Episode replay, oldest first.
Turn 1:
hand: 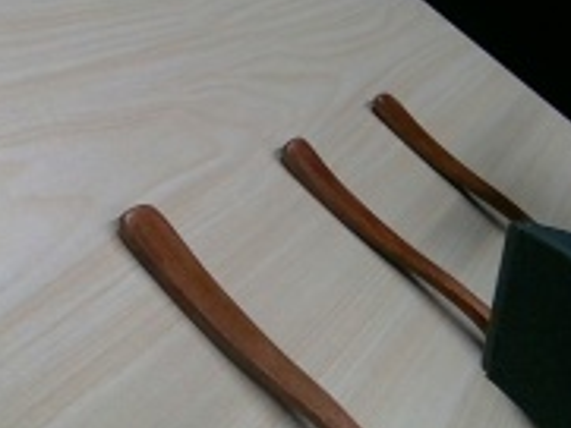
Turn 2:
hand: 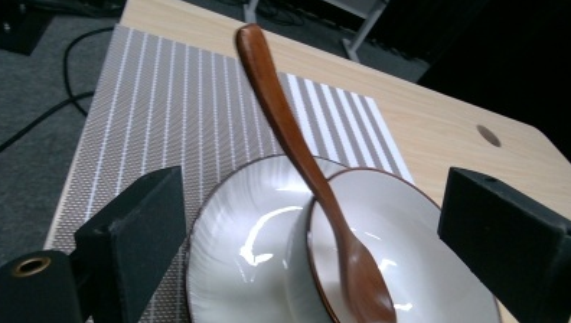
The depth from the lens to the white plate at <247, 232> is 204 mm.
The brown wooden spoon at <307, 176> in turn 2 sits 142 mm from the camera.
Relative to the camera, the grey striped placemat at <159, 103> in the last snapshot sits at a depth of 250 mm.
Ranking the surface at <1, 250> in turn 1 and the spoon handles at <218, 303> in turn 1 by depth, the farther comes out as the spoon handles at <218, 303> in turn 1.
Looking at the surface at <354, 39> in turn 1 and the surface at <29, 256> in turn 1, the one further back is the surface at <354, 39> in turn 1.
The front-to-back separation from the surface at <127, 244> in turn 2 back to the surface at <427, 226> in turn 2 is 130 mm.
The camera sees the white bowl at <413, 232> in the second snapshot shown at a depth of 197 mm.
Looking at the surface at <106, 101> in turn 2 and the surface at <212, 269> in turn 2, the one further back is the surface at <106, 101> in turn 2.
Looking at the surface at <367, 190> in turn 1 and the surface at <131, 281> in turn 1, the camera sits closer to the surface at <131, 281> in turn 1.
